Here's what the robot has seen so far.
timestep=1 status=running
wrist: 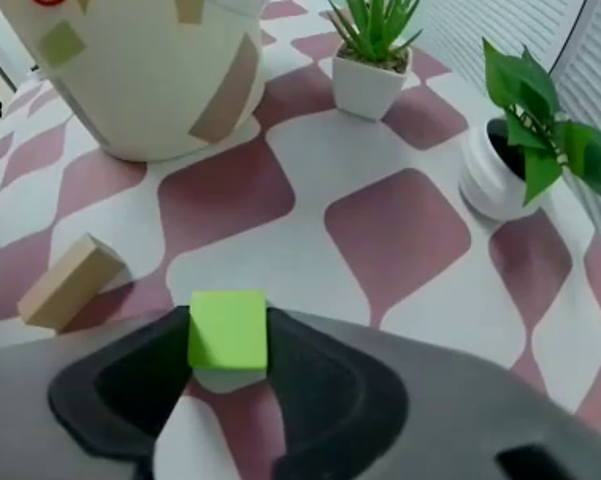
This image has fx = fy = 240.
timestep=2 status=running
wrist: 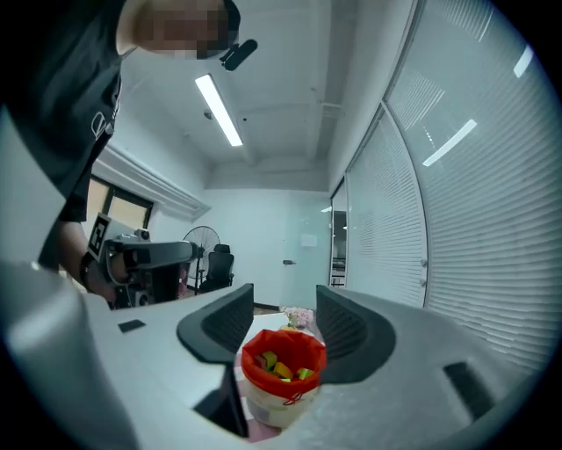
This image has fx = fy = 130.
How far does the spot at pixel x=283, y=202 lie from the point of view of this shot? Around 268.5 cm.
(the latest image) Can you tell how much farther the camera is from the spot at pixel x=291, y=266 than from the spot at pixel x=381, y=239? Around 149.7 cm deeper.
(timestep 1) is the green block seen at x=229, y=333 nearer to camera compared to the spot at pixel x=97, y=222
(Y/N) Y
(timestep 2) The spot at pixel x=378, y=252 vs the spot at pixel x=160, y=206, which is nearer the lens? Looks like the spot at pixel x=378, y=252.
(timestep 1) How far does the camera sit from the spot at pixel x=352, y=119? It's 17.3 cm away.
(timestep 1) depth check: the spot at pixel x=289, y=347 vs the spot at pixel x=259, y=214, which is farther It would be the spot at pixel x=259, y=214.
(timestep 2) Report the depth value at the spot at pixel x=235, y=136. 175.3 cm or so.
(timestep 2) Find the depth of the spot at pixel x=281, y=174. The spot at pixel x=281, y=174 sits about 286.1 cm away.
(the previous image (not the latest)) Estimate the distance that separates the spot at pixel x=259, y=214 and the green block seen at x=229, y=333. About 6.7 cm, straight-line.
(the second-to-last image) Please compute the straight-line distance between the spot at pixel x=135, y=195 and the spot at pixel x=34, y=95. I get 34.2 cm.
